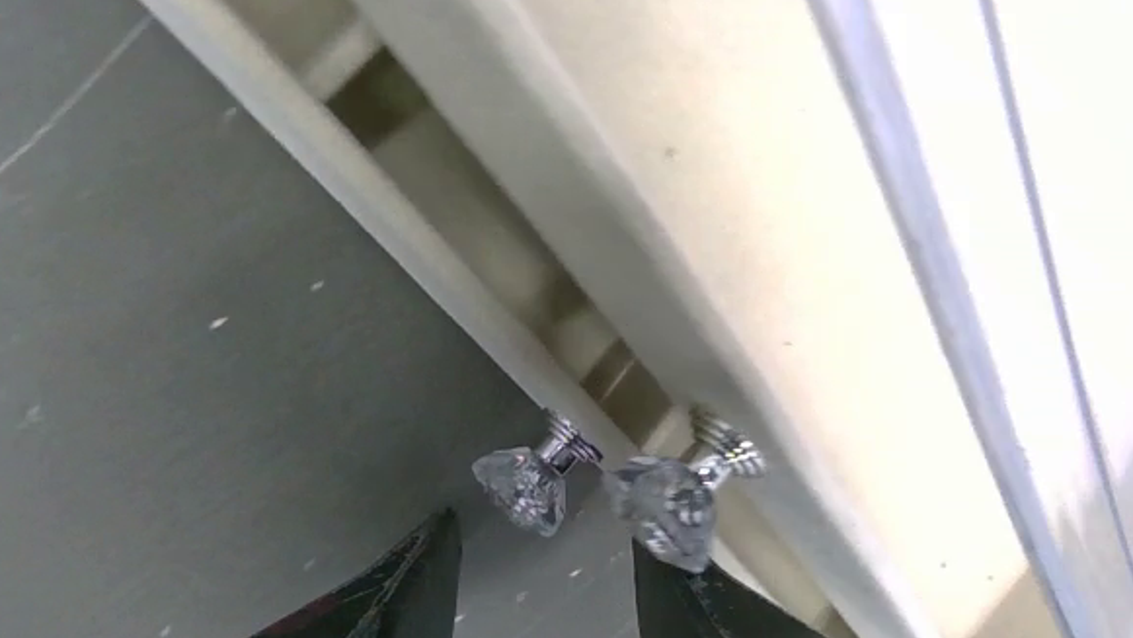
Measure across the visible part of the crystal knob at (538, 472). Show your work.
Real size ≈ 1.9 cm
Edge pixels: (502, 509), (578, 433)
Apparent size = √((578 − 502)² + (509 − 433)²) = 107 px
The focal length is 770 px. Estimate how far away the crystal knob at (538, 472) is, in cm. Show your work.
Depth = focal length × real size ÷ apparent size = 770 × 1.9 ÷ 107 = 13.7 cm
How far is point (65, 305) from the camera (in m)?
0.110
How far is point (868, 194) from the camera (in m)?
0.130
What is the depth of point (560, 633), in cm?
17.3
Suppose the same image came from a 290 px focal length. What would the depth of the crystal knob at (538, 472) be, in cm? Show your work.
Depth = focal length × real size ÷ apparent size = 290 × 1.9 ÷ 107 = 5.1 cm
